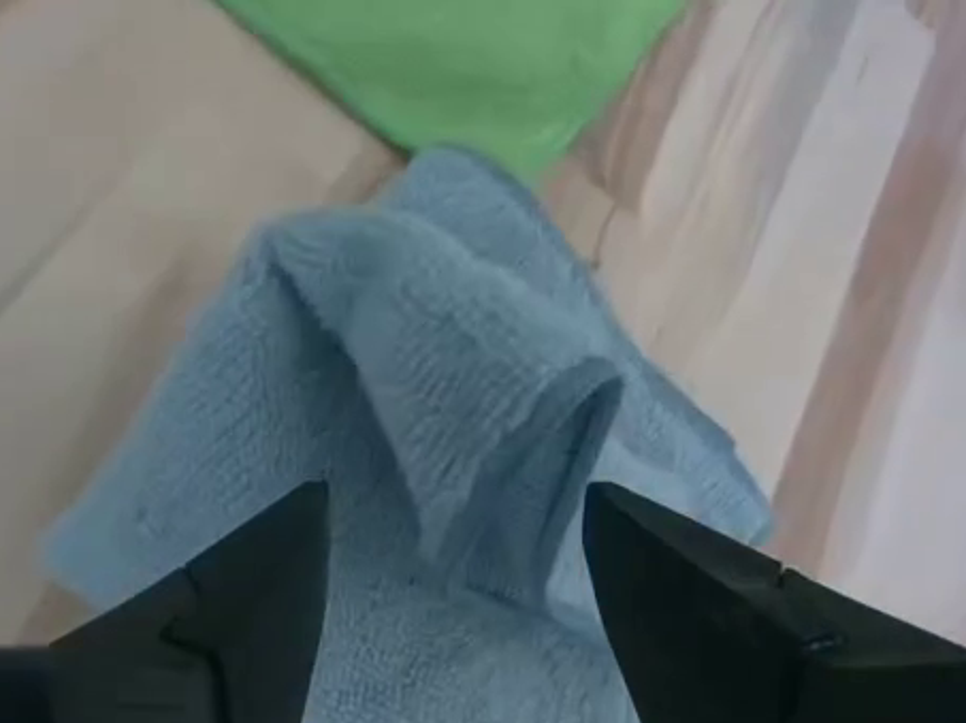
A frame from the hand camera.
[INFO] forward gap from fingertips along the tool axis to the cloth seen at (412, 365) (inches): 1.0
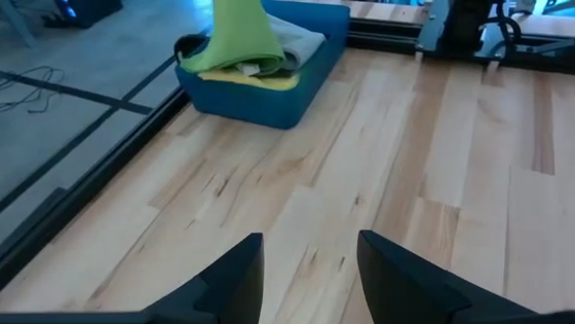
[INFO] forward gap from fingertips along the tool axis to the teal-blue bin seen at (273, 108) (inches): 13.5
